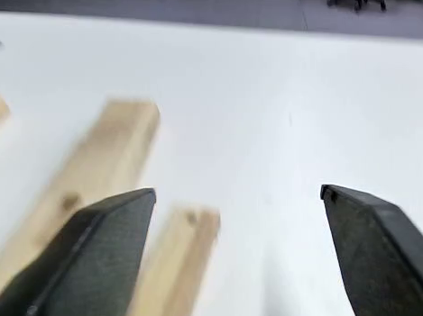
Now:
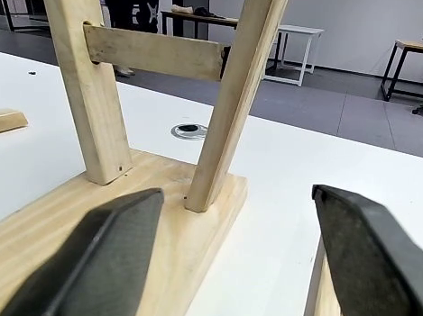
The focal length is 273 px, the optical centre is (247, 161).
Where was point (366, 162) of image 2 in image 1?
[204, 50]
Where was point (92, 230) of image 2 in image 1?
on the gripper
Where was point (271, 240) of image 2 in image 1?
[43, 158]
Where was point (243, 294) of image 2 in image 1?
out of view
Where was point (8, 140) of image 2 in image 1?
out of view
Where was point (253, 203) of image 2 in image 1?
[37, 120]
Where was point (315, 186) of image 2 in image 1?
on the gripper
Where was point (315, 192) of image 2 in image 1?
on the gripper
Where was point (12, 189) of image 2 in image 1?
out of view
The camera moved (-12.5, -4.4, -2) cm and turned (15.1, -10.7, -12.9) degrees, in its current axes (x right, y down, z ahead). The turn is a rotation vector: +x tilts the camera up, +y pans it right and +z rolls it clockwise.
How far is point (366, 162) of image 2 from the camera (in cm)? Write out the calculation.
Same point in image 1: (204, 50)
Lens distortion: small
With the camera's turn undone = (204, 50) rotated by (-15.1, 10.7, 12.9) degrees = (273, 127)
Parallax in x = 273 - 366 = -93 px
Pixels from centre = 273 - 247 = 26 px
Depth = (focal length * move right - pixels from centre * move ahead) / parallax = (273 * (-12.5) - 26 * (-2)) / (-93) = (-3412.5 - (-52)) / (-93) = -3360.5 / (-93) = 36.1 cm
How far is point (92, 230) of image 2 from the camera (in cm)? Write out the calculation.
Same point in image 1: it moves with the camera, so can't triangulate
Estimated depth: about 6.5 cm
